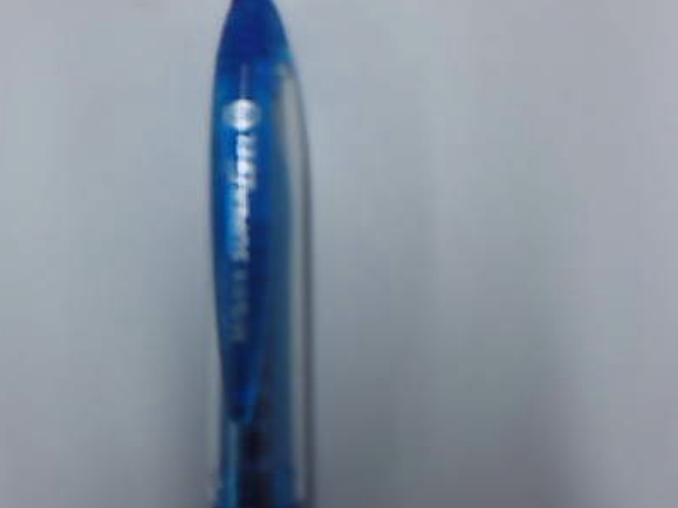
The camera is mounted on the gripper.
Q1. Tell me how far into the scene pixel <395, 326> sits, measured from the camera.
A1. approx. 0.112 m

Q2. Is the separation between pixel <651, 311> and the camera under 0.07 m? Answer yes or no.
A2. no

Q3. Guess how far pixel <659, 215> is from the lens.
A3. approx. 0.113 m

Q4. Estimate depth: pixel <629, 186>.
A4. approx. 0.113 m

